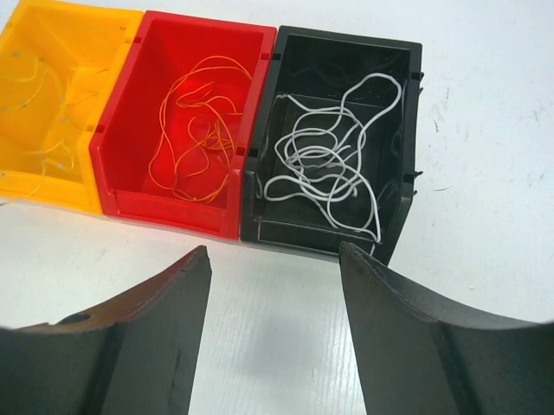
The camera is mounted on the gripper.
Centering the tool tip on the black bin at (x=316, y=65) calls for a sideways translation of 3.6 centimeters to the right.
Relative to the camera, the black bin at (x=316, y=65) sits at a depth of 30.4 centimeters.
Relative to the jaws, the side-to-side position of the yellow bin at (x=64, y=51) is 22.2 centimeters to the left.
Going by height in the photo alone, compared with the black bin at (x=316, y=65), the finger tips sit lower.
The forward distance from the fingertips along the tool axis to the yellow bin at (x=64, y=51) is 27.0 centimeters.
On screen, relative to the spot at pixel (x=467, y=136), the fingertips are lower.
